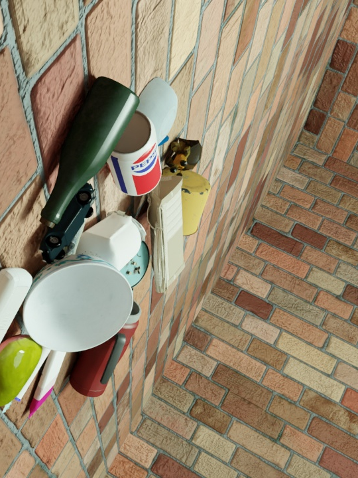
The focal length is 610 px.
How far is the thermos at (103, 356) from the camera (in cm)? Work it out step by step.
Opposite edges: (134, 302), (85, 396)
True span across the line of sight ≈ 20.2 cm
Span in the image = √((134 − 85)² + (396 − 302)²) = 106 px
Depth = focal length × true span ÷ span in the image = 610 × 20.2 ÷ 106 = 116.2 cm
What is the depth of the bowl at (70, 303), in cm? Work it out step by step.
Opposite edges: (23, 303), (132, 303)
True span across the line of sight ≈ 14.5 cm
Span in the image = 132 − 23 = 109 px
Depth = focal length × true span ÷ span in the image = 610 × 14.5 ÷ 109 = 81.1 cm
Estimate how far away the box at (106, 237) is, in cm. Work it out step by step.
Opposite edges: (84, 231), (138, 251)
True span across the line of sight ≈ 8.5 cm
Span in the image = √((138 − 84)² + (251 − 231)²) = 58 px
Depth = focal length × true span ÷ span in the image = 610 × 8.5 ÷ 58 = 89.4 cm
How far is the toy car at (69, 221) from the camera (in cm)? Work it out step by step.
Opposite edges: (89, 183), (49, 263)
True span across the line of sight ≈ 11.0 cm
Span in the image = √((89 − 49)² + (263 − 183)²) = 89 px
Depth = focal length × true span ÷ span in the image = 610 × 11.0 ÷ 89 = 75.4 cm
